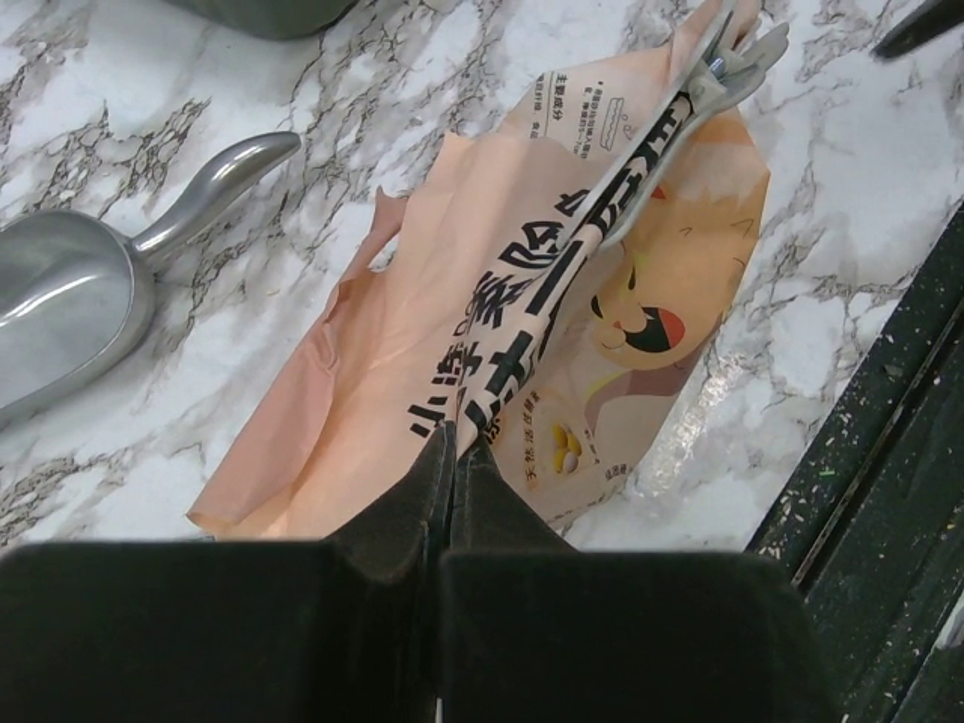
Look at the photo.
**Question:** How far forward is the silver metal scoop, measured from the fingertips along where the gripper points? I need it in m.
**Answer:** The axial distance from the jaws to the silver metal scoop is 0.153 m.

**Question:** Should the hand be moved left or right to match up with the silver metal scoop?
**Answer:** For alignment with the silver metal scoop, the direction of travel is left.

